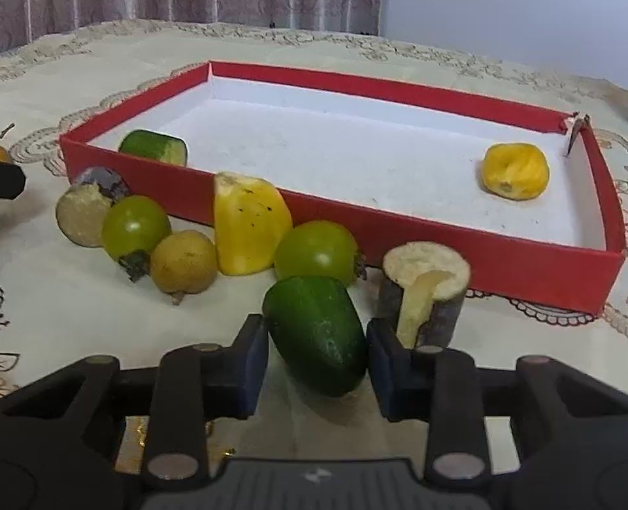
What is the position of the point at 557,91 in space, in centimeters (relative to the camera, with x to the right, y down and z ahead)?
(28.6, -18.5, 49.4)

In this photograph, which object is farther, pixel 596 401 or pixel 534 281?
pixel 534 281

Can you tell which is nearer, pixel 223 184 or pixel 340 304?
pixel 340 304

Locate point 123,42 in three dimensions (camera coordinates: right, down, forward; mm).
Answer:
(-274, -299, 611)

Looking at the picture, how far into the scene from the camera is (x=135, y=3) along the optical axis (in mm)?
902

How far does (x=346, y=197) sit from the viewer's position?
28.0 cm

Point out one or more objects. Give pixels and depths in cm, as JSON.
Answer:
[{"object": "yellow chunk", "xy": [252, 224], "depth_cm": 20.3}, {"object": "tray", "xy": [526, 253], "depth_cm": 19.2}]

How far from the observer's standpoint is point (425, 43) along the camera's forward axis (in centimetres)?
127.5

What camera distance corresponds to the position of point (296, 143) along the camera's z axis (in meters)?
0.335

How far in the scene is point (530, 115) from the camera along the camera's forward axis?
333 millimetres

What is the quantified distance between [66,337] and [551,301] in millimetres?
211

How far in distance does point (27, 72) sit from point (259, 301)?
0.523m

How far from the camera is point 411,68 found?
0.517 meters

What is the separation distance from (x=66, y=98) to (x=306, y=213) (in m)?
0.352

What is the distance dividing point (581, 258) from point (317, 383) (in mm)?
127

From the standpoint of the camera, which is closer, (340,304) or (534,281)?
(340,304)

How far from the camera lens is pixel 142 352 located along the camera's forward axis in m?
0.180

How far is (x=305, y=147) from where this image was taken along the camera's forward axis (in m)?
0.330
